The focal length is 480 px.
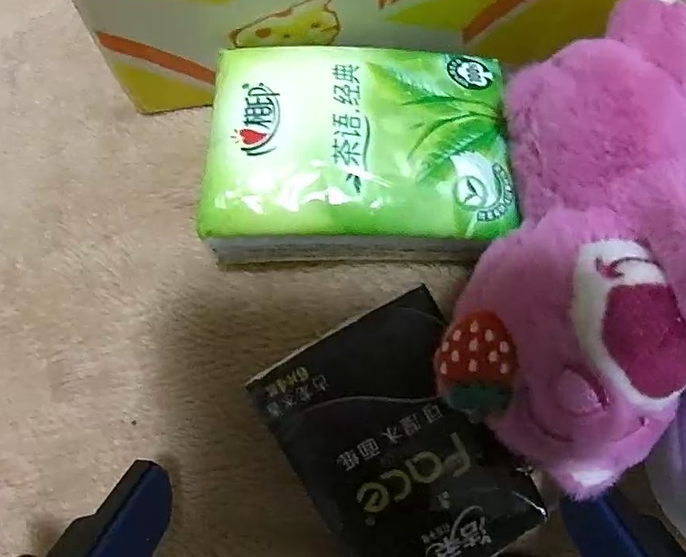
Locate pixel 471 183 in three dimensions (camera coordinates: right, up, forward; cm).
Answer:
(2.8, 2.1, 10.3)

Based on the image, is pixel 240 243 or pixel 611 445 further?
pixel 240 243

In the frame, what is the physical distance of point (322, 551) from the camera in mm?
110

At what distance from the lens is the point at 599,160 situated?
8.1cm

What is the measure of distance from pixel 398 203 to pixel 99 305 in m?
0.084

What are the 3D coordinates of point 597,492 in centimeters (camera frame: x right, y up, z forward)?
(5.2, -4.3, 8.2)

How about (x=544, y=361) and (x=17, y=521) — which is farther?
(x=17, y=521)

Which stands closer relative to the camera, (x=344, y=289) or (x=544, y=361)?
(x=544, y=361)

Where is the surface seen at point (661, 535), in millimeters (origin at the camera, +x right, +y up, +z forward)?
(60, -47, 68)

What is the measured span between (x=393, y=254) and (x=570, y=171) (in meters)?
0.048

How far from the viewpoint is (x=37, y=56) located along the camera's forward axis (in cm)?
14.3

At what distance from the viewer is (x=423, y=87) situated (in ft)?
0.355

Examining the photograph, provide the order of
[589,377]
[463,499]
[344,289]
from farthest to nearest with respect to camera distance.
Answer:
[344,289] → [463,499] → [589,377]

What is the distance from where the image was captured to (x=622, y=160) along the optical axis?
3.08 inches

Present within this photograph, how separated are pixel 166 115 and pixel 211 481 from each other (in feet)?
0.350

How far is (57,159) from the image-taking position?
0.433ft

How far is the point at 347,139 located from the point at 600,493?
0.094 m

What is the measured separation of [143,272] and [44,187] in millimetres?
48

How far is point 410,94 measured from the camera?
107 mm

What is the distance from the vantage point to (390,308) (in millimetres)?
106

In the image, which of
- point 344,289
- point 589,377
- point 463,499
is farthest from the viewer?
point 344,289

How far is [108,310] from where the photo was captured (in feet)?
0.398

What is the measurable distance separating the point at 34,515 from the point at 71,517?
0.045 feet
